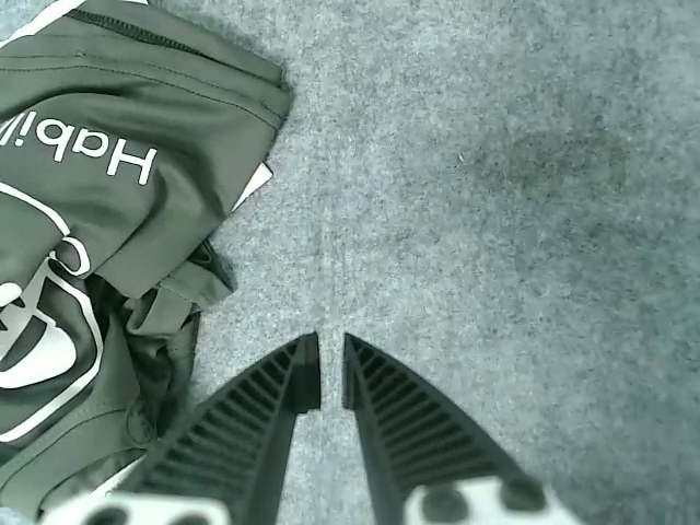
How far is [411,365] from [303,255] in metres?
0.080

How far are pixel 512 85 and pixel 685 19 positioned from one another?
0.083 meters

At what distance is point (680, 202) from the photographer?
23.2 centimetres

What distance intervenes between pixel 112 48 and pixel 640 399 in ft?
0.987

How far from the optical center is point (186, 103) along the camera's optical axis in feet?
0.775

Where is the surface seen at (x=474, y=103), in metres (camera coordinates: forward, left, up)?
(0.242, -0.062, 0.078)

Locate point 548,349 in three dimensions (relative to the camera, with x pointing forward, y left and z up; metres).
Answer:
(0.242, -0.098, -0.042)

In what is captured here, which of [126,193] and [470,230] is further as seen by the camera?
[470,230]

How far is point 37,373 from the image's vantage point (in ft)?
0.764

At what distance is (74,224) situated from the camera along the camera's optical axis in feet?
0.700

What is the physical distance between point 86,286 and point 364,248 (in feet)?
0.449

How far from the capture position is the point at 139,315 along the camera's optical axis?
24.8 cm

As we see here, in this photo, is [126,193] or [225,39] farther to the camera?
[225,39]

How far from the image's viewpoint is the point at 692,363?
0.234m

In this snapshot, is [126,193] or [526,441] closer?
[126,193]

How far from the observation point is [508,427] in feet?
0.806

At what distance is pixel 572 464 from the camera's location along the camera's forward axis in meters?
0.242

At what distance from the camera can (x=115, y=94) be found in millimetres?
234

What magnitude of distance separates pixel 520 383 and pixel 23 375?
0.775 ft

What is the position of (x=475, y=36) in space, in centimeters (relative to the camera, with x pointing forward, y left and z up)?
(24.1, -6.2, 11.0)

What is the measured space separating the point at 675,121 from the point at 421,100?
118mm
